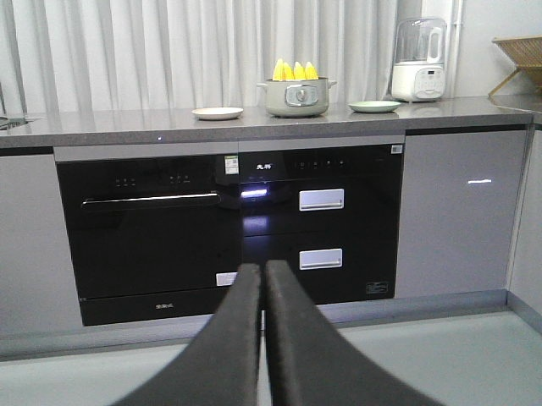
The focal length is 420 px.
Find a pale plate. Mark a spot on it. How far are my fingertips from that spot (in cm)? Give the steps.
Where the fingertips would meet: at (261, 291), depth ≈ 12.0 cm
Pale plate: at (217, 113), depth ≈ 150.2 cm
Ahead = object depth - fingertip depth = 150.2 - 12.0 = 138.2 cm
Right of the fingertips ≈ -15.7 cm
Down from the fingertips ≈ -29.0 cm
Straight-line distance = sqrt(ahead^2 + right^2 + down^2) = sqrt(138.2^2 + (-15.7)^2 + (-29.0)^2) = 142.1 cm
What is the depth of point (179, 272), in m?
1.521
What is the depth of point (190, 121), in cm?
153.8
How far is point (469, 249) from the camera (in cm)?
165.7
